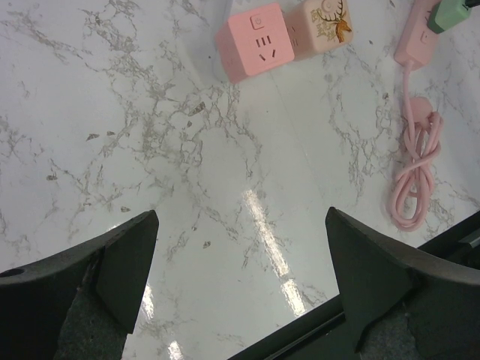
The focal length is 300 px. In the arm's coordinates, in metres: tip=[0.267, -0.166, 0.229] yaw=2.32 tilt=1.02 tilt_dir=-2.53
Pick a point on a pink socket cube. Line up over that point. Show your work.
Pink socket cube: at (252, 40)
Going straight down, the gripper lands at: (202, 217)
Error right in the picture ≈ 0.037 m
Error up in the picture ≈ 0.173 m
Picture right, in the arm's axes = (cos(yaw), sin(yaw)) = (cos(2.32), sin(2.32)) = (-0.681, 0.732)
Picture up, in the arm's axes = (-sin(yaw), cos(yaw)) = (-0.732, -0.681)
Move = error right × picture right + error up × picture up = 0.037 × (-0.681, 0.732) + 0.173 × (-0.732, -0.681) = (-0.152, -0.091) m
Goal = tip + move = (0.267, -0.166) + (-0.152, -0.091) = (0.115, -0.257) m
Distance to move = √((-0.152)² + (-0.091)²) = 0.177 m
Lined up before moving (within 0.02 m)? 0.177 ≥ 0.02, so no
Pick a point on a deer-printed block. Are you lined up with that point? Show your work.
Deer-printed block: at (319, 24)
Going straight down, the gripper lands at: (202, 217)
Error right in the picture ≈ 0.111 m
Error up in the picture ≈ 0.204 m
Picture right, in the arm's axes = (cos(yaw), sin(yaw)) = (cos(2.32), sin(2.32)) = (-0.681, 0.732)
Picture up, in the arm's axes = (-sin(yaw), cos(yaw)) = (-0.732, -0.681)
Move = error right × picture right + error up × picture up = 0.111 × (-0.681, 0.732) + 0.204 × (-0.732, -0.681) = (-0.225, -0.058) m
Goal = tip + move = (0.267, -0.166) + (-0.225, -0.058) = (0.042, -0.224) m
Distance to move = √((-0.225)² + (-0.058)²) = 0.232 m
Lined up (within 0.02 m)? 0.232 ≥ 0.02, so no
